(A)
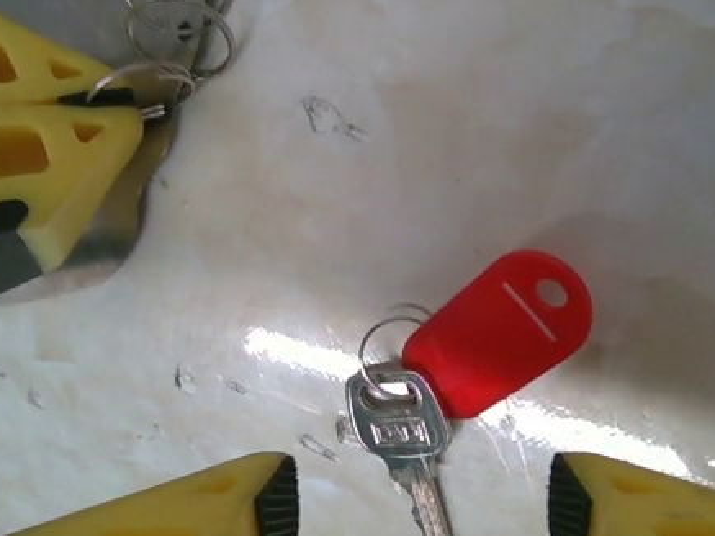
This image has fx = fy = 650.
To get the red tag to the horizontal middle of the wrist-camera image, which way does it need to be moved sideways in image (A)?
left

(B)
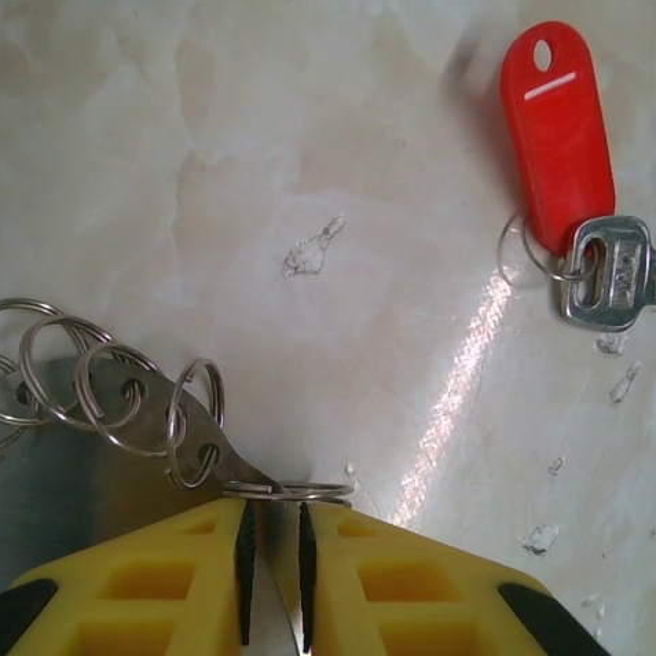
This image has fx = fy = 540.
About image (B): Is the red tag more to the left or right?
right

